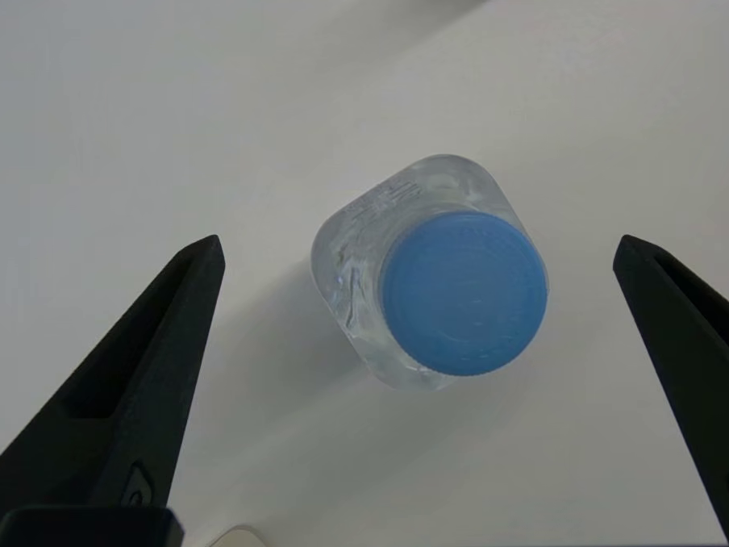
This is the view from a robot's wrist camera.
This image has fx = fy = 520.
Query: Judge whether pixel [279, 463] lies more than 40 cm away from the camera. Reply YES or NO.
Result: NO
Query: From the camera's viewpoint, is pixel [383, 249] closer in than pixel [150, 95]? Reply YES or NO.
Result: YES
Query: Quick one: depth of pixel [299, 500]?
Result: 27.7 cm
Query: How far back from the lens is pixel [528, 336]?
Result: 9.9 cm
Query: please estimate depth for pixel [616, 136]
Result: 26.7 cm
Query: Find the distance between pixel [117, 461] and the camera.
Result: 7.0 cm
Query: Next, the distance between pixel [279, 463] and pixel [150, 95].
Result: 20.1 cm
